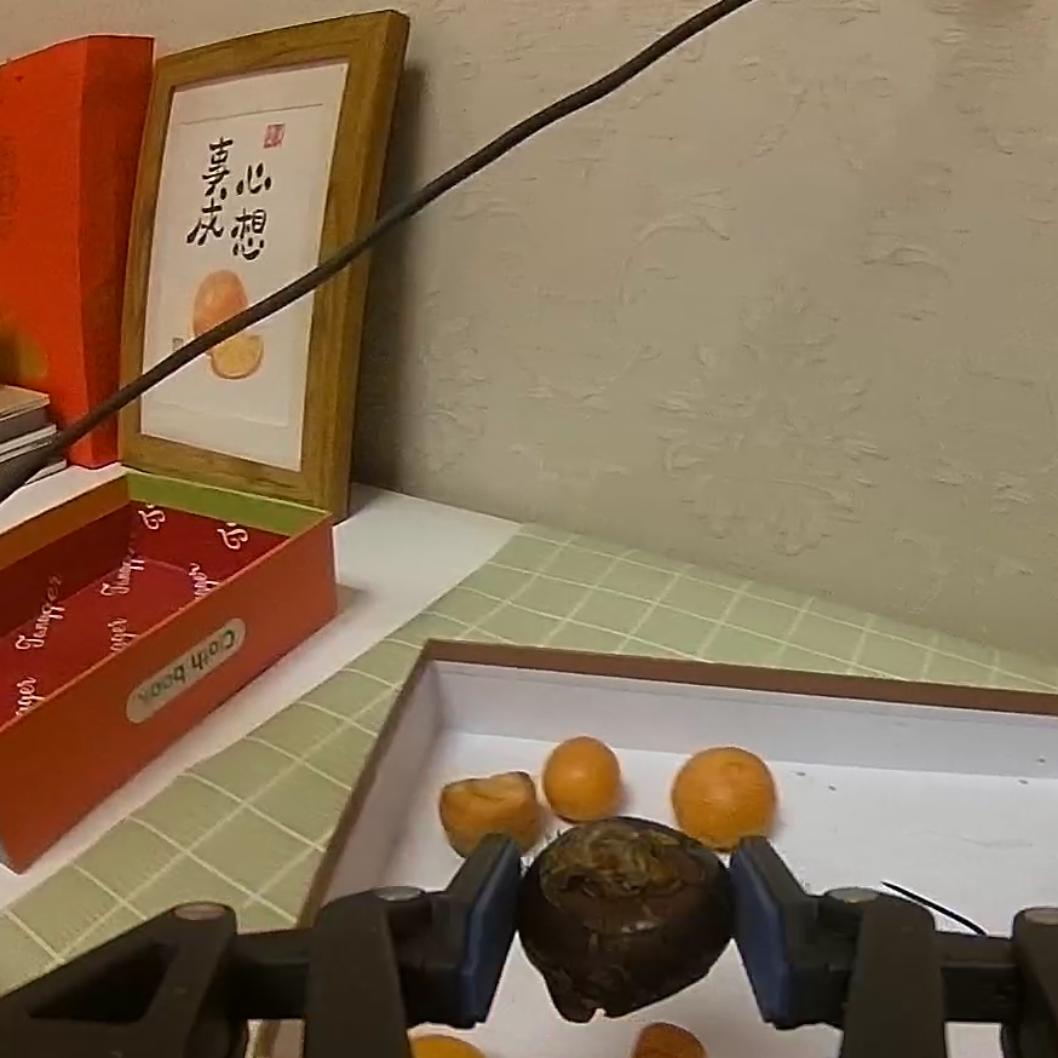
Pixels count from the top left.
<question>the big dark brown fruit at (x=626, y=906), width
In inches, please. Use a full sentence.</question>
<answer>The big dark brown fruit at (x=626, y=906) measures 1.3 in across.</answer>
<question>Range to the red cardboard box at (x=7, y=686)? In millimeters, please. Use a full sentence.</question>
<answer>From the lens, the red cardboard box at (x=7, y=686) is about 375 mm away.</answer>
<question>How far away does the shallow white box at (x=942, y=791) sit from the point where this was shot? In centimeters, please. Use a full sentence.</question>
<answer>The camera sees the shallow white box at (x=942, y=791) at a depth of 37.4 cm.</answer>
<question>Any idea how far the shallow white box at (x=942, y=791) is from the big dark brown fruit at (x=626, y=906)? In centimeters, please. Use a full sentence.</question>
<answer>The 3D distance between the shallow white box at (x=942, y=791) and the big dark brown fruit at (x=626, y=906) comes to 27.7 cm.</answer>
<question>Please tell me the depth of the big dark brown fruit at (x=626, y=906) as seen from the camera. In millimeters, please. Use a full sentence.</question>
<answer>Along the camera's viewing axis, the big dark brown fruit at (x=626, y=906) is 134 mm out.</answer>
